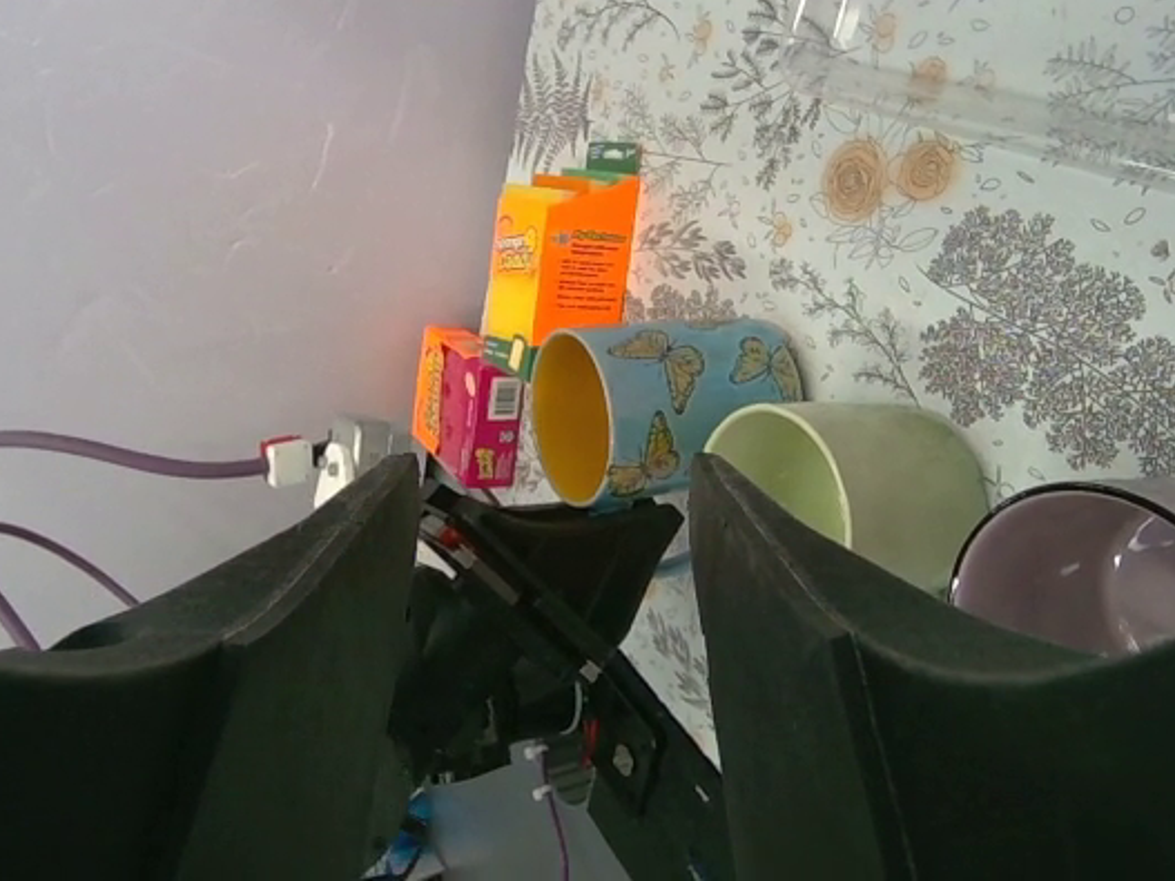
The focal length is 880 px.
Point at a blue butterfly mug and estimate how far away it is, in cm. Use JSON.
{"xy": [632, 400], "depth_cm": 38.7}
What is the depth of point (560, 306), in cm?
56.8
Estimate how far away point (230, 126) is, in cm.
67.9
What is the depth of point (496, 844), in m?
0.76
